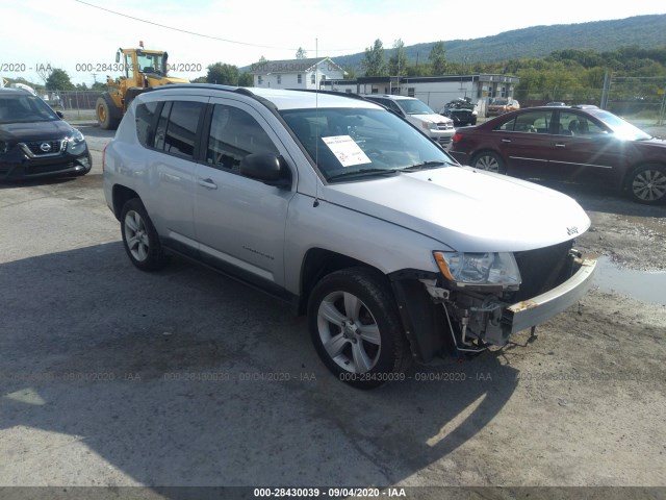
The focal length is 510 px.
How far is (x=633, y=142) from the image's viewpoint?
28.2ft

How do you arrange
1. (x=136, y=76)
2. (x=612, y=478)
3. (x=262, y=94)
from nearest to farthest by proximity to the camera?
1. (x=612, y=478)
2. (x=262, y=94)
3. (x=136, y=76)

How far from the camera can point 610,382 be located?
352 cm

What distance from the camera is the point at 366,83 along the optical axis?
52188 mm

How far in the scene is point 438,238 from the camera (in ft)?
9.40

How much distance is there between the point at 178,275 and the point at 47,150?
6.61m

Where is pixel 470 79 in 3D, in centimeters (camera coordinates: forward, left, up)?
(5006, -1364, 1683)

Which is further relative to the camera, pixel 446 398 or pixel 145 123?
pixel 145 123

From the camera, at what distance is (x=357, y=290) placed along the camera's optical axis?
10.3 feet

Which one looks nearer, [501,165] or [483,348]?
[483,348]

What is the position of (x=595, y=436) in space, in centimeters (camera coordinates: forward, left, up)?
(298, -155, -110)

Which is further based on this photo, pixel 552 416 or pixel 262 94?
pixel 262 94

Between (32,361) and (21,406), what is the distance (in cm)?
59

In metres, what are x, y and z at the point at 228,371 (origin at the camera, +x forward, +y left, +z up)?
(3.61, 0.75, -0.87)

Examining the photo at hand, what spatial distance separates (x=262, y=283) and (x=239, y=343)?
0.51 metres

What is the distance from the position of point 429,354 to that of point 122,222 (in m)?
4.00

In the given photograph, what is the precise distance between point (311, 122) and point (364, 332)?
1.68m

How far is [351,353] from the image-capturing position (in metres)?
3.47

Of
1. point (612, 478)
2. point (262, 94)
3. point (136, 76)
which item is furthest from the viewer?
point (136, 76)

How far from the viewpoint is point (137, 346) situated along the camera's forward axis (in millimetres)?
3949

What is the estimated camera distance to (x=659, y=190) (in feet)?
27.7

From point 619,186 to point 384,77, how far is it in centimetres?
4423

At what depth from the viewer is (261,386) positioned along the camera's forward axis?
3.43m
